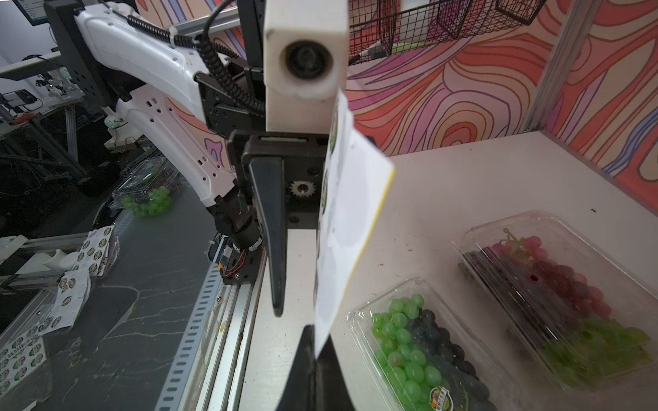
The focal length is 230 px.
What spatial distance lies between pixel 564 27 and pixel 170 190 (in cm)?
107.5

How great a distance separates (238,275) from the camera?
18.32 inches

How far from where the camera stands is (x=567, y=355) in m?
0.261

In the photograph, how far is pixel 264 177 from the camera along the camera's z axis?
137 mm

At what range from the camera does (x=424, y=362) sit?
0.911 feet

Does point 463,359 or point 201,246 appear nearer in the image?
point 463,359

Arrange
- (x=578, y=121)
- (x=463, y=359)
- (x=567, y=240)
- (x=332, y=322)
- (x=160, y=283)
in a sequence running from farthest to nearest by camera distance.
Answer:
(x=578, y=121), (x=160, y=283), (x=567, y=240), (x=463, y=359), (x=332, y=322)

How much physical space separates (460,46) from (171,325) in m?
0.842

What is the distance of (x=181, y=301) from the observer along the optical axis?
18.24 inches

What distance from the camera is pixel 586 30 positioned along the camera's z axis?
0.500m

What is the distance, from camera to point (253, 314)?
0.420m

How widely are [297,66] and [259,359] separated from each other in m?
0.393

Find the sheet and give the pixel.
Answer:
(341, 231)

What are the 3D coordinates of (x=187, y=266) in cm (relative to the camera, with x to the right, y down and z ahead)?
(-29.5, 13.0, 52.3)

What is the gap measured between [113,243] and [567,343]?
0.858 m

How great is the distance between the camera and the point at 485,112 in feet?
2.137

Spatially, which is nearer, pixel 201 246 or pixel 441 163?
pixel 201 246

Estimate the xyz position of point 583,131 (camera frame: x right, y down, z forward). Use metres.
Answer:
(0.616, -0.160, 0.534)
